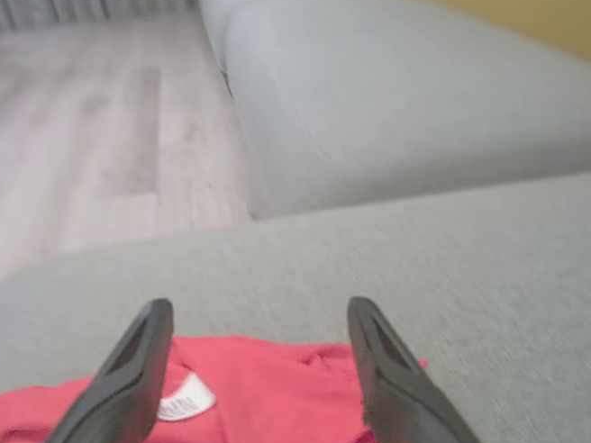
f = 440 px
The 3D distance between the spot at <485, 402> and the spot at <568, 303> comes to 10.3 cm.
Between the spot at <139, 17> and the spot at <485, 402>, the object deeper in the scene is the spot at <139, 17>.
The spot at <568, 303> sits 28.8 cm from the camera.
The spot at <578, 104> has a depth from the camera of 64.6 cm.
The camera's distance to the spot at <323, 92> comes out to 72.5 cm.
